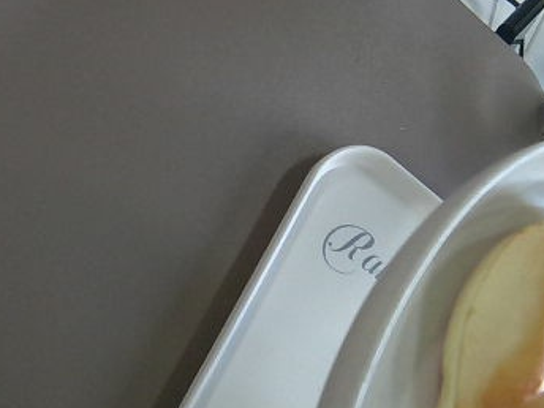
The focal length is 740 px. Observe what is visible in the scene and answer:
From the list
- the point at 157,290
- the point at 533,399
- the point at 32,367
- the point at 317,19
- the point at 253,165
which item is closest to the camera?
the point at 533,399

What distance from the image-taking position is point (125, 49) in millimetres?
331

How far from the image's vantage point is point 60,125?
1.032 ft

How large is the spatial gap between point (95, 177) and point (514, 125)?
10.15 inches

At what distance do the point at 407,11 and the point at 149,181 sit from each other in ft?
0.596

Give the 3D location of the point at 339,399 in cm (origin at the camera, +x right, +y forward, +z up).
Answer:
(1.4, 15.5, -4.1)

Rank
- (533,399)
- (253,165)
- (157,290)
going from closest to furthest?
(533,399) < (157,290) < (253,165)

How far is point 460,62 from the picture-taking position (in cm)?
42.9

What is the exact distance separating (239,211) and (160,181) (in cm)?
4.2

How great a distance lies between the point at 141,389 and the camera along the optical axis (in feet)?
1.063

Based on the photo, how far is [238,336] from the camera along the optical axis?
13.46 inches

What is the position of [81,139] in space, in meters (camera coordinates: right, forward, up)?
(-0.083, 0.318, 0.028)

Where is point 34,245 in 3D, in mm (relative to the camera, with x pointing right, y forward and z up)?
(-100, 305, -18)

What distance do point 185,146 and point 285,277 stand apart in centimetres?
8.1

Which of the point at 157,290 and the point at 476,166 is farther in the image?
the point at 476,166

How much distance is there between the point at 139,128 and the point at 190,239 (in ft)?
0.184

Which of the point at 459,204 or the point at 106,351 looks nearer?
the point at 459,204

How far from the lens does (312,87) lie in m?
0.379

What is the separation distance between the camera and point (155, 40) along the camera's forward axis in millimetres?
339

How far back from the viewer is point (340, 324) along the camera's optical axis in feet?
1.234

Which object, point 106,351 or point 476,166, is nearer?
point 106,351

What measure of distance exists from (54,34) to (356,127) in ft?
0.530

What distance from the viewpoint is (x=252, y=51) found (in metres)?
0.363
